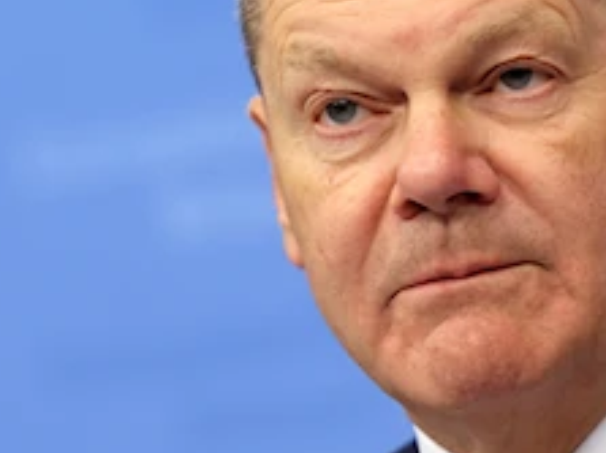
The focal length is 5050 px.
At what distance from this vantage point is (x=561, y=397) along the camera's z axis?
16.7 feet

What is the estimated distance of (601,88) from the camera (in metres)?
5.03

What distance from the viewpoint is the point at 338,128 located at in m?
5.11

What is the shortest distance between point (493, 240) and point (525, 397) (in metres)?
0.21

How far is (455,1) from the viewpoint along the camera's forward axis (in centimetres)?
496

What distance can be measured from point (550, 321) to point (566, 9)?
313 millimetres

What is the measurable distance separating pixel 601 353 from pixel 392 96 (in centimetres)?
34

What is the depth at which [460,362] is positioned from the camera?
16.2ft

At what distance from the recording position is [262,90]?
5459 millimetres

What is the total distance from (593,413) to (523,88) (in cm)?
39

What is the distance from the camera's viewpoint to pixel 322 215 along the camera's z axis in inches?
202

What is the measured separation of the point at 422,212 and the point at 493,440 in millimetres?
388

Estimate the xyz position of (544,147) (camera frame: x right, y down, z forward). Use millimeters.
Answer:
(236, -77, 4952)

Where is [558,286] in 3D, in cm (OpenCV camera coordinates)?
(25, 6, 497)

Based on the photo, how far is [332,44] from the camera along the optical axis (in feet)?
16.6

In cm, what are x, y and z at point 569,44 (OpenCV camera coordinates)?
(26, -18, 502)

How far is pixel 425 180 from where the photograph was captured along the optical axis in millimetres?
4866

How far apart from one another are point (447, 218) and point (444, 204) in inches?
0.6
